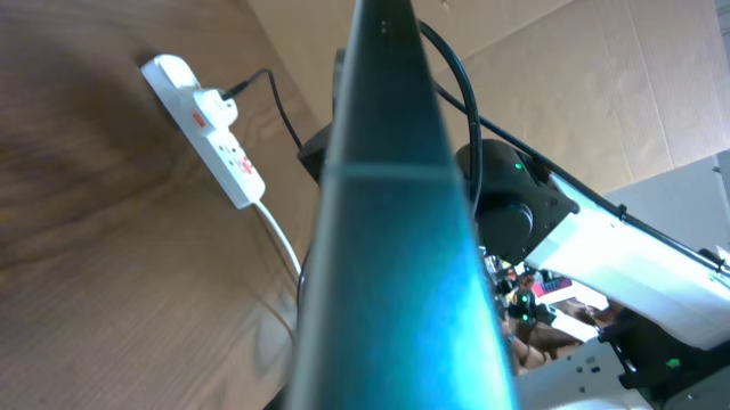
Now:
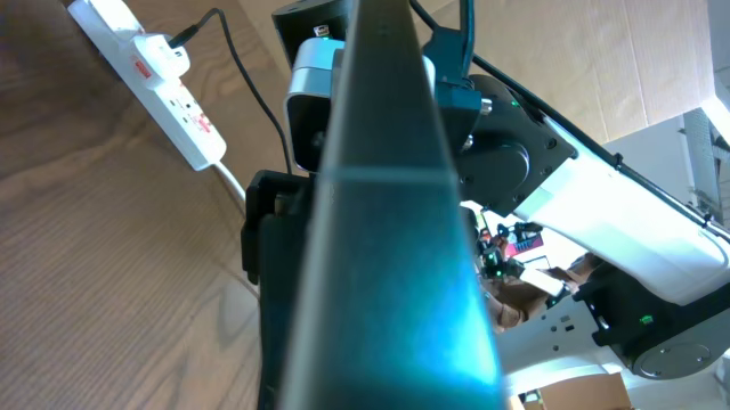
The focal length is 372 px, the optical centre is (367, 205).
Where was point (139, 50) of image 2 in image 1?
[197, 103]
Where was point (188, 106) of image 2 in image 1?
[234, 150]
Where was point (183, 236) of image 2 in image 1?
[225, 269]
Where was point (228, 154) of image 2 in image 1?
[267, 194]
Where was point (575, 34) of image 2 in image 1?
[595, 81]
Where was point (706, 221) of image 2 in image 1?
[719, 266]
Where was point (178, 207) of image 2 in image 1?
[221, 243]
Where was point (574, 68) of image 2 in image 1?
[595, 113]
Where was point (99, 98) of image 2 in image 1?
[161, 145]
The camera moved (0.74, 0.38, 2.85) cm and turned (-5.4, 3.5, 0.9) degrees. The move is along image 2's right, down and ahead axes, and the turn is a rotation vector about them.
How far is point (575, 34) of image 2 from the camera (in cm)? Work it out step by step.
In image 1: (595, 81)
Lens distortion: small
Without the rotation = (595, 81) rotated by (5.4, -3.5, -0.9) degrees = (570, 42)
Parallax in y = 42 − 34 = 8 px, too small to triangulate
Estimated depth ≈ 70.1 cm
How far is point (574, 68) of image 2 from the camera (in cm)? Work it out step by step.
In image 1: (595, 113)
Lens distortion: small
Without the rotation = (595, 113) rotated by (5.4, -3.5, -0.9) degrees = (569, 75)
Parallax in y = 75 − 68 = 7 px, too small to triangulate
Estimated depth ≈ 72.7 cm
